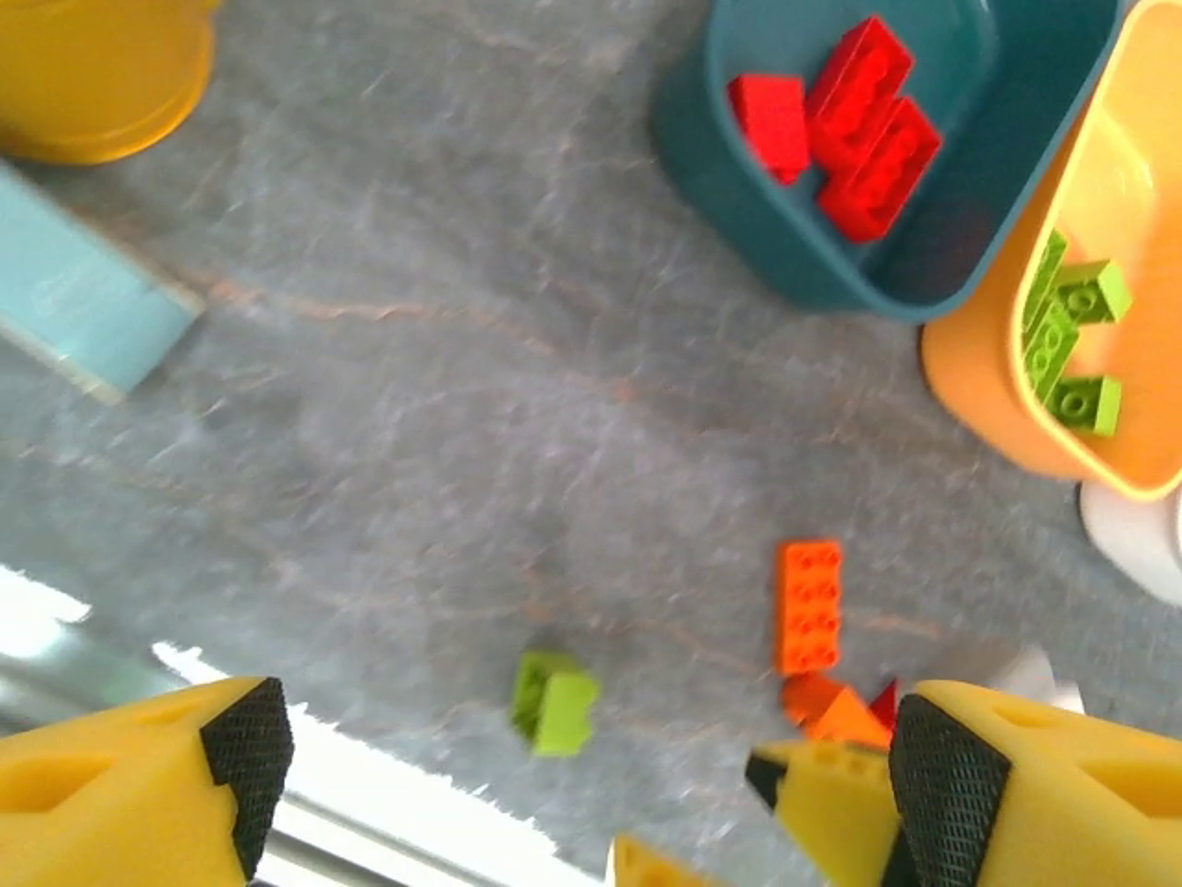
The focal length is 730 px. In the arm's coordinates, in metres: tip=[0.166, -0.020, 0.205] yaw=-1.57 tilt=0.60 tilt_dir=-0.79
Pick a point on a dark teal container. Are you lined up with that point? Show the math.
Dark teal container: at (1007, 69)
Where the gripper would land if it went straight down: (363, 521)
Offset right in the image ≈ 0.337 m
Offset up in the image ≈ 0.220 m
Image right, in the arm's axes = (cos(yaw), sin(yaw)) = (cos(-1.57), sin(-1.57)) = (0.001, -1.000)
Image up, in the arm's axes = (-sin(yaw), cos(yaw)) = (1.000, 0.001)
Move = offset right × image right + offset up × image up = 0.337 × (0.001, -1.000) + 0.220 × (1.000, 0.001) = (0.220, -0.337) m
New position = tip + move = (0.166, -0.020) + (0.220, -0.337) = (0.386, -0.357) m
Distance to move = √(0.220² + (-0.337)²) = 0.402 m
Lined up (within 0.02 m)? 0.402 ≥ 0.02, so no
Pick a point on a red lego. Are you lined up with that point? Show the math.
Red lego: at (846, 106)
Where the gripper would land if it went straight down: (363, 521)
Offset right in the image ≈ 0.217 m
Offset up in the image ≈ 0.179 m
Image right, in the arm's axes = (cos(yaw), sin(yaw)) = (cos(-1.57), sin(-1.57)) = (0.001, -1.000)
Image up, in the arm's axes = (-sin(yaw), cos(yaw)) = (1.000, 0.001)
Move = offset right × image right + offset up × image up = 0.217 × (0.001, -1.000) + 0.179 × (1.000, 0.001) = (0.179, -0.217) m
New position = tip + move = (0.166, -0.020) + (0.179, -0.217) = (0.345, -0.237) m
Distance to move = √(0.179² + (-0.217)²) = 0.281 m
Lined up (within 0.02 m)? 0.281 ≥ 0.02, so no
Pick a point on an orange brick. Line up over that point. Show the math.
Orange brick: at (809, 564)
Where the gripper would land if it went straight down: (363, 521)
Offset right in the image ≈ 0.205 m
Offset up in the image ≈ -0.035 m
Image right, in the arm's axes = (cos(yaw), sin(yaw)) = (cos(-1.57), sin(-1.57)) = (0.001, -1.000)
Image up, in the arm's axes = (-sin(yaw), cos(yaw)) = (1.000, 0.001)
Move = offset right × image right + offset up × image up = 0.205 × (0.001, -1.000) + (-0.035) × (1.000, 0.001) = (-0.035, -0.205) m
New position = tip + move = (0.166, -0.020) + (-0.035, -0.205) = (0.131, -0.225) m
Distance to move = √((-0.035)² + (-0.205)²) = 0.208 m
Lined up to begin with (within 0.02 m)? 0.208 ≥ 0.02, so no
